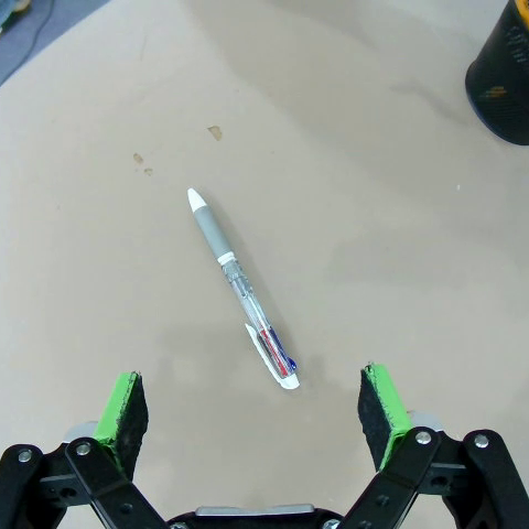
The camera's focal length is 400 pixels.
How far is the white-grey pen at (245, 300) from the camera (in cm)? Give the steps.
Physical size ≈ 13.9 cm
Edges: (187, 194), (294, 389)
Size in the image = √((294 - 187)² + (389 - 194)²) = 222 px
Depth = focal length · physical size / size in the image = 400 · 13.9 / 222 = 25.0 cm
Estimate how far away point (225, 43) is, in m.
0.27
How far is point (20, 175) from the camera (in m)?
0.28
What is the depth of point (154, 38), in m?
0.28
